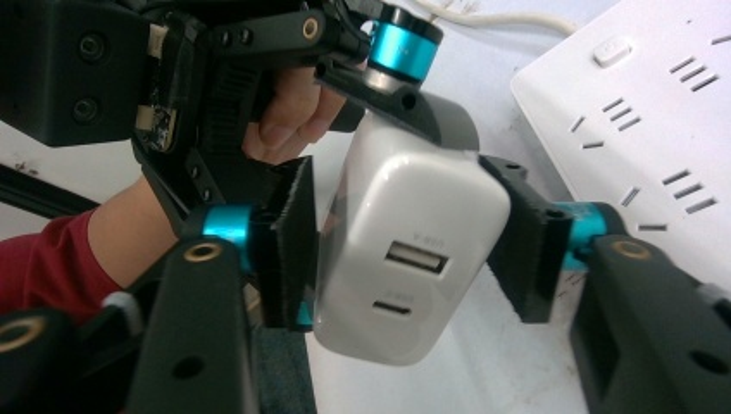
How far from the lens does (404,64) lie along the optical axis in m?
0.088

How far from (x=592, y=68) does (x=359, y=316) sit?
0.512 feet

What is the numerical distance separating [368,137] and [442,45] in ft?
0.848

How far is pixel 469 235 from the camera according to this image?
86 mm

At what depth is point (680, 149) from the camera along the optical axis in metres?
0.129

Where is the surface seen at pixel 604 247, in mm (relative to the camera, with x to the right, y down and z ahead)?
(48, 8, 74)

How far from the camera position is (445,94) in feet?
0.922

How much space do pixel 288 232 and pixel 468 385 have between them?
0.433 feet

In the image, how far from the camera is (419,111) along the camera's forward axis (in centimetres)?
8.3

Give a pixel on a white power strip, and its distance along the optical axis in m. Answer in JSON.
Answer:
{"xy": [640, 112], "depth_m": 0.144}

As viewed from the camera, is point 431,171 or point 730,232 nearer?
point 431,171

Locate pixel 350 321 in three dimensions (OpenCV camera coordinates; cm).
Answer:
(-0.4, 3.0, 9.7)

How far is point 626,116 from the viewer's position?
147mm

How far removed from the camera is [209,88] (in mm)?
131

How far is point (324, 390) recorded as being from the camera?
0.748 feet

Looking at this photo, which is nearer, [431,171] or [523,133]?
[431,171]

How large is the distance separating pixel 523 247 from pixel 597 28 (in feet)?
0.495

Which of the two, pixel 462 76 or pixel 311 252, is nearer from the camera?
pixel 311 252
